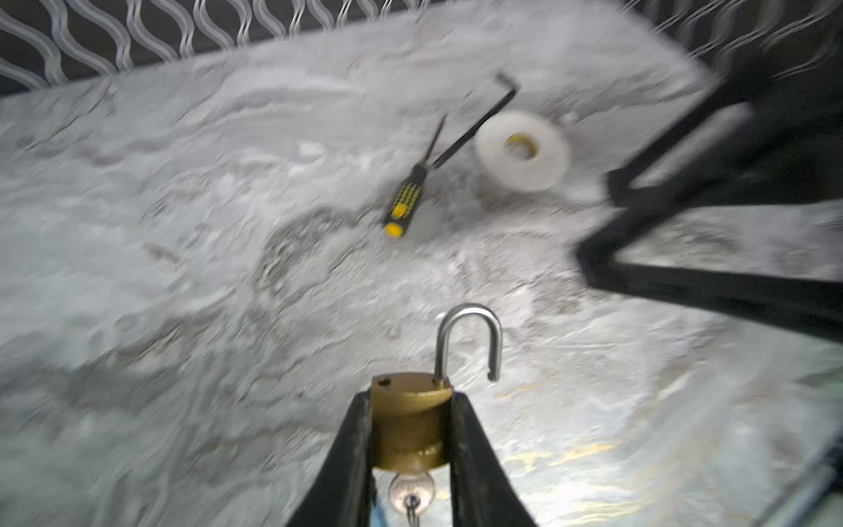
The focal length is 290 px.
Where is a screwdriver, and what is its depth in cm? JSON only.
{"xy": [399, 214], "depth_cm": 29.9}
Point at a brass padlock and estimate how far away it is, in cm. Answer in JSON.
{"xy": [411, 398], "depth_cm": 8.3}
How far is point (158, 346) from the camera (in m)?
0.26
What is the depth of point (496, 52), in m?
0.47
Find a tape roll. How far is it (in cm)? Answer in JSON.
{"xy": [522, 147], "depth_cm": 38.3}
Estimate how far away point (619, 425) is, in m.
0.25
